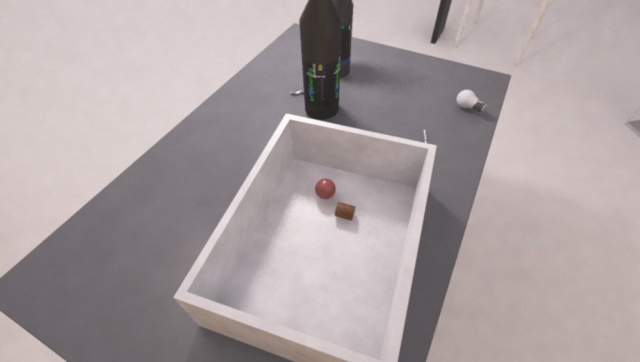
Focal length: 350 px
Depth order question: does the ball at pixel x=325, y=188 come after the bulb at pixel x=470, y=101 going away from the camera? no
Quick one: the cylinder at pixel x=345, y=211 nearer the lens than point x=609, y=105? yes
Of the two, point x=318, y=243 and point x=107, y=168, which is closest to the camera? point x=318, y=243
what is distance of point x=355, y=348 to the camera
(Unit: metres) approximately 0.532m
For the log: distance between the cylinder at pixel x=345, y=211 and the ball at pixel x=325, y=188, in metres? approximately 0.060m
